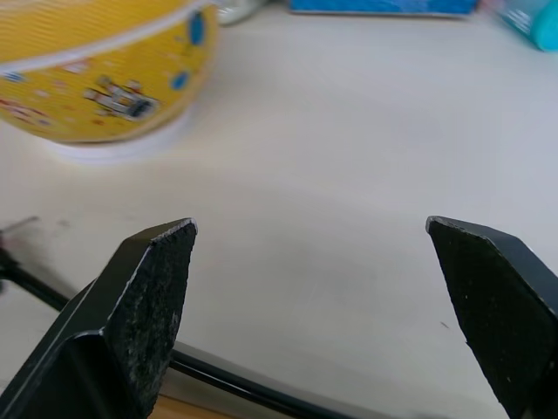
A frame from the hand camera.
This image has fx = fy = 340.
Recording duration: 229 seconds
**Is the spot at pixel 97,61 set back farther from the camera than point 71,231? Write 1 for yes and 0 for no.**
0

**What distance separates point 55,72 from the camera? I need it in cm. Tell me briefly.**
Roughly 16.1 centimeters from the viewpoint.

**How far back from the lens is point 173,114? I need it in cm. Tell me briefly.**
The depth is 23.8 centimeters.

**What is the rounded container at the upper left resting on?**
It is resting on a pale, whitish tabletop.

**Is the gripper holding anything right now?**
No, its jaws are open with nothing between them.

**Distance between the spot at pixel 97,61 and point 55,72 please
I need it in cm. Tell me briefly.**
Somewhere around 2.0 centimeters.

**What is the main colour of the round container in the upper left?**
Yellow

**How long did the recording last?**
229 seconds

